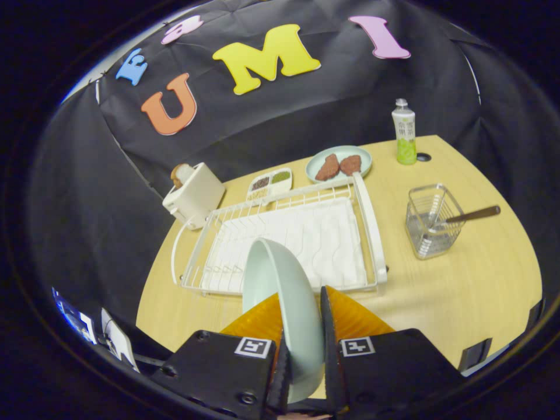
### I'd like the distance from the camera to the small divided dish near column 270, row 184. In centimetres, please.
Approx. 63 cm

### Estimate the distance that separates point column 256, row 161 and the green-labelled bottle near column 405, row 133. In centimetres, please.
Approx. 60 cm

### Using depth, how far is point column 285, row 283 from point column 192, row 165 in centimetres?
Approx. 91 cm

### Between point column 338, row 134 and the white toaster near column 193, row 194, what's the distance in centimetres?
Approx. 58 cm

